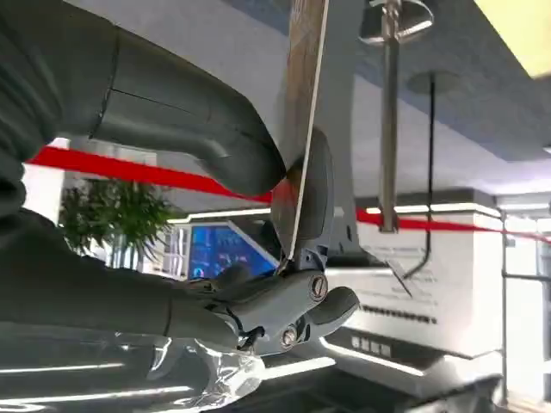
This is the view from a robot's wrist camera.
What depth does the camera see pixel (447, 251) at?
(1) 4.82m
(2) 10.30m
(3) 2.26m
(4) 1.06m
1
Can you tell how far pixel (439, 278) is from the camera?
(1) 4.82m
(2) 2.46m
1
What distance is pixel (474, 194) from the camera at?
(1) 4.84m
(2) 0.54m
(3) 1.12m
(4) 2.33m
1
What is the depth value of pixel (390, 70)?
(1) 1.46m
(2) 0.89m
1
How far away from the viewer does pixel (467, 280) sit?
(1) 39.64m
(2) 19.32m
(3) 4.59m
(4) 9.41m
3
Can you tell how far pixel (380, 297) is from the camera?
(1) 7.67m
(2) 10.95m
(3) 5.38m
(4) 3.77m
3
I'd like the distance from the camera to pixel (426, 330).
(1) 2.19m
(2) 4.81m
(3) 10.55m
2
